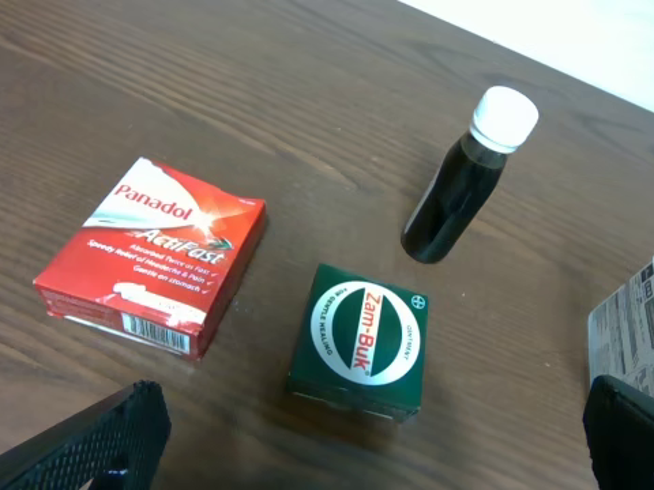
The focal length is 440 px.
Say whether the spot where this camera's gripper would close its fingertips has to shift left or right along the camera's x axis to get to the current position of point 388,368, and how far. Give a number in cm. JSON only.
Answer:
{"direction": "right", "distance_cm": 2.2}

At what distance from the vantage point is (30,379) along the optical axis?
0.644 feet

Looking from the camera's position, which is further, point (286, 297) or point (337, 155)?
point (337, 155)

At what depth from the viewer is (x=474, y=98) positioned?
1.408ft

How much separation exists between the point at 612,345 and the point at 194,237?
243 mm

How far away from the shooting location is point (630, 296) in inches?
9.66

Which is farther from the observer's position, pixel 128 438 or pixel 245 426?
pixel 245 426

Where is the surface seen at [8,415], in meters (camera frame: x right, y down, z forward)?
(-0.127, 0.069, 0.187)

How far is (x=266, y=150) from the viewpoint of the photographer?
0.314 metres

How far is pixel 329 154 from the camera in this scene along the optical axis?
0.327m

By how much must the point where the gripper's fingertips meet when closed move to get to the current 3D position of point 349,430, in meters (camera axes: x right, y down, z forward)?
(0.004, 0.055, 0.115)

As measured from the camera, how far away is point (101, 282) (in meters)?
0.198

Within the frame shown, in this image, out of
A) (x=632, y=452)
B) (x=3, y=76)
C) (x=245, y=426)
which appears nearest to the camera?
(x=632, y=452)

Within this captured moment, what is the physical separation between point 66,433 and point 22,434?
0.144 metres

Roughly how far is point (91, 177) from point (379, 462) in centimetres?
22.2

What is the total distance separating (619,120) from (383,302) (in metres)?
0.438

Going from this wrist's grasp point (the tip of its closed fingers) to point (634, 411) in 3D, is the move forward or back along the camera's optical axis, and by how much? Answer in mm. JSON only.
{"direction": "back", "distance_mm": 22}

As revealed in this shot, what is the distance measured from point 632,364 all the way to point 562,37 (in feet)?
1.411

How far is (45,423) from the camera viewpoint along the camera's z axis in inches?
7.37

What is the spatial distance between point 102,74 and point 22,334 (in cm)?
19.9

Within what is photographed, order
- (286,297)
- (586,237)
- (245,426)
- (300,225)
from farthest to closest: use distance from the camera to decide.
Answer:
(586,237)
(300,225)
(286,297)
(245,426)

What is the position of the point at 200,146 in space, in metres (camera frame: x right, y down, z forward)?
(-0.083, -0.066, 0.302)

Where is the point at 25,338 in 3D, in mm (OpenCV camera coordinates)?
(-133, 41, 206)

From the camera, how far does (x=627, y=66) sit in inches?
19.53

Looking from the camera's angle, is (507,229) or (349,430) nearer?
(349,430)

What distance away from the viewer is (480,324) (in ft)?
0.866

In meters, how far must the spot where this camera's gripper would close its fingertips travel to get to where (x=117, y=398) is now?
0.047
